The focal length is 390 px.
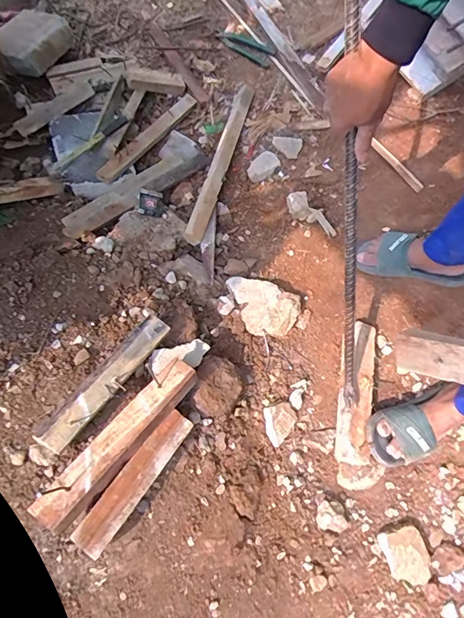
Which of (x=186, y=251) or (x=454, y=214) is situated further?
(x=186, y=251)

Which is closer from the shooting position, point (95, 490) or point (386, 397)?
point (95, 490)

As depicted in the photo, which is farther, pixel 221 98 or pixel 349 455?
pixel 221 98

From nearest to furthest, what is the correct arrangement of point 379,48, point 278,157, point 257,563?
point 379,48
point 257,563
point 278,157

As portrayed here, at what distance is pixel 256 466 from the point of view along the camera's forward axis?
77.6 cm

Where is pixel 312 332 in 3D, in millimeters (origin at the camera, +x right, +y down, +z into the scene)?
(190, 57, 918)

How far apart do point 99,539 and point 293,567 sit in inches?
14.23

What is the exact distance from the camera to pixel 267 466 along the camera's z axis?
78.3 cm

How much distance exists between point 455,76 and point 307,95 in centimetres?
44.0

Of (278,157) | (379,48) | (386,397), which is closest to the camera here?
(379,48)

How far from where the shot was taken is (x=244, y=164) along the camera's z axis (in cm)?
116.9

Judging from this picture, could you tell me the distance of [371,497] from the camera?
0.790 m

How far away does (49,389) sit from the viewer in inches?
28.07

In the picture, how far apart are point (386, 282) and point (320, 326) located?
0.651 feet

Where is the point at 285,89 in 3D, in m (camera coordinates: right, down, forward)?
(0.174, -0.710, 1.248)

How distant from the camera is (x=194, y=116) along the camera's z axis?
123.1cm

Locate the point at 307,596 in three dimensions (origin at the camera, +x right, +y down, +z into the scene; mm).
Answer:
(139, 531, 715)

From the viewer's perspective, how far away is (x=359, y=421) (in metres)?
0.767

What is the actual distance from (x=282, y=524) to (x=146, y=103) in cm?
120.0

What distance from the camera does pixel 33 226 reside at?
0.975 meters

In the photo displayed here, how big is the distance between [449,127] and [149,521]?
129.3cm

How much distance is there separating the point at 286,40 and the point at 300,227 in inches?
26.93

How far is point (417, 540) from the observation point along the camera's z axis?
74.7 cm
